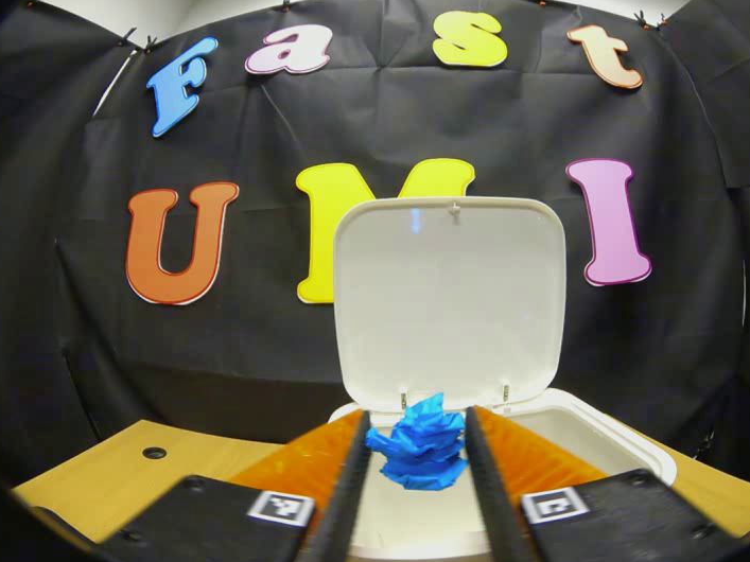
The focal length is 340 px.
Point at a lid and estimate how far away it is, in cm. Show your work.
Position in the image: (448, 261)
Edge pixels: (334, 304), (563, 304)
Span in the image = 563 - 334 = 229 px
Physical span ≈ 17.8 cm
Distance from the camera = focal length × physical span / span in the image = 340 × 17.8 / 229 = 26.4 cm
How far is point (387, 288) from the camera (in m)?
0.247
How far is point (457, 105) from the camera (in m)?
0.638
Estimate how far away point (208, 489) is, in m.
0.055
